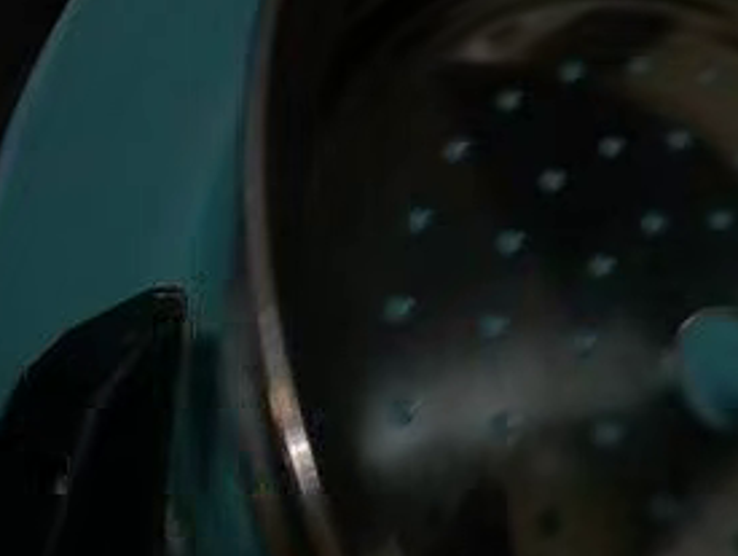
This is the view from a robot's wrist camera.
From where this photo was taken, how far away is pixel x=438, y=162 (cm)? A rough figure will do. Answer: 16
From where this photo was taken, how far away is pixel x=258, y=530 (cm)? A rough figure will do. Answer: 10
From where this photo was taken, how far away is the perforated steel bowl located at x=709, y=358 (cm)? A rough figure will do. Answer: 16
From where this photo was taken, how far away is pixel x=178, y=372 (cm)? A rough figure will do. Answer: 10
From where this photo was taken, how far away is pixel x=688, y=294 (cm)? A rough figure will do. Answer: 17
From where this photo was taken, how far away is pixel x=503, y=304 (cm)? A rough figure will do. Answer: 16
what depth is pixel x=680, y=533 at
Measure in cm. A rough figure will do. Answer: 15
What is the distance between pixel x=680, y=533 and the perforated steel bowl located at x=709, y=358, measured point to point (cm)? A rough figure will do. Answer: 3
